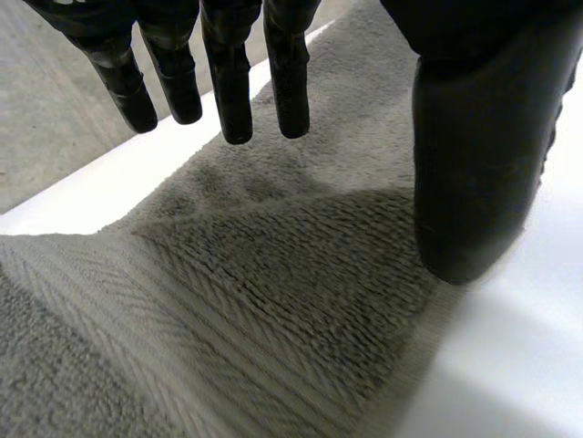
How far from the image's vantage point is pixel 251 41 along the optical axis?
75.3 cm

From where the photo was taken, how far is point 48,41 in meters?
0.550

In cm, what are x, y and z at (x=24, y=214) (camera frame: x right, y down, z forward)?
(-39.6, -1.1, 52.2)

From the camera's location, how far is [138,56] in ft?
2.059

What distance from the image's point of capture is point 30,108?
1.818ft

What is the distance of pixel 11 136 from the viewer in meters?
0.548

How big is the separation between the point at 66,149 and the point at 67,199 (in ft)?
0.424

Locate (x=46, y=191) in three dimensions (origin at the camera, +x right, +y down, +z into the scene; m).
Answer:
(-0.398, -0.050, 0.574)

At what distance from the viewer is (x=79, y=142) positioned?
0.605 meters

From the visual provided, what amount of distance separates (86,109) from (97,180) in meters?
0.153

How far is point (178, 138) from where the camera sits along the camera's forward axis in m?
0.572

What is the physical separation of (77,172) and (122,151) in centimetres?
8.1

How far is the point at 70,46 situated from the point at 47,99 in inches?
3.60

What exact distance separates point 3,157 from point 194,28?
396 millimetres

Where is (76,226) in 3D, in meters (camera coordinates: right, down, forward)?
(-0.270, 0.006, 0.444)

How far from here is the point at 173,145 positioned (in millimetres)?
555

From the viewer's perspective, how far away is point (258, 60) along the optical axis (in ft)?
2.531
